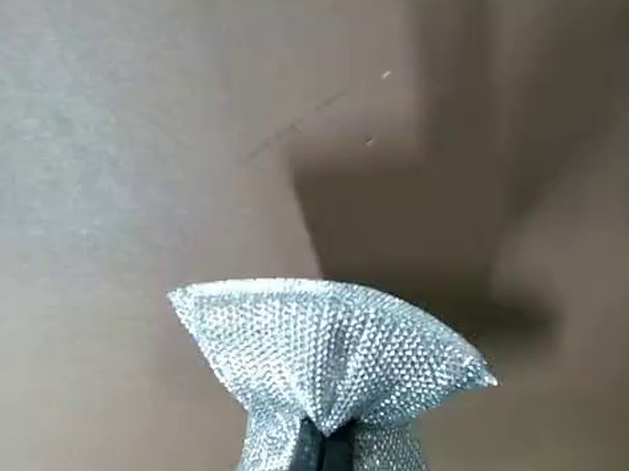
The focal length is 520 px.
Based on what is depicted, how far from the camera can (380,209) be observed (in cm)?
16.8

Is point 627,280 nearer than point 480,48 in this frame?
No

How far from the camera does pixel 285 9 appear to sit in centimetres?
13.6

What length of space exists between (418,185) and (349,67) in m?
0.04

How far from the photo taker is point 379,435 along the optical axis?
14.3cm

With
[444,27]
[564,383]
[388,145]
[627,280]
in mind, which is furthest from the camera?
[564,383]

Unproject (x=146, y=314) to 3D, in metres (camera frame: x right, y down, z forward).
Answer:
(-0.064, 0.031, 0.204)

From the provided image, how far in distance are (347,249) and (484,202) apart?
4.9cm

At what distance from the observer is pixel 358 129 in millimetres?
153

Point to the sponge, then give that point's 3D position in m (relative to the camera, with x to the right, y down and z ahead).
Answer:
(333, 359), at (0.005, 0.034, 0.141)

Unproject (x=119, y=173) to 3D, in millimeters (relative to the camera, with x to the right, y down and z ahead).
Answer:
(-61, -19, 167)

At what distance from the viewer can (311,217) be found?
172mm

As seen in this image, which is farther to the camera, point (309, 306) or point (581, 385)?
point (581, 385)

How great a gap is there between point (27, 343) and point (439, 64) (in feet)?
0.63

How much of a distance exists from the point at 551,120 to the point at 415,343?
7.7 cm

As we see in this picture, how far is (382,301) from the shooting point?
0.469 feet

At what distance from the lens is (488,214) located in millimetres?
167

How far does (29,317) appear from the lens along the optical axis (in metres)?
0.21
